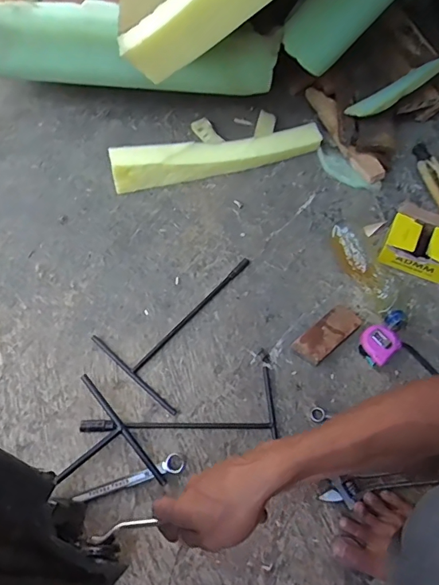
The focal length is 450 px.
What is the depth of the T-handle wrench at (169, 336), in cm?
74.6
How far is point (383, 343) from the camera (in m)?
0.71
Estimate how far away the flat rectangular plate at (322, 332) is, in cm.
73.5
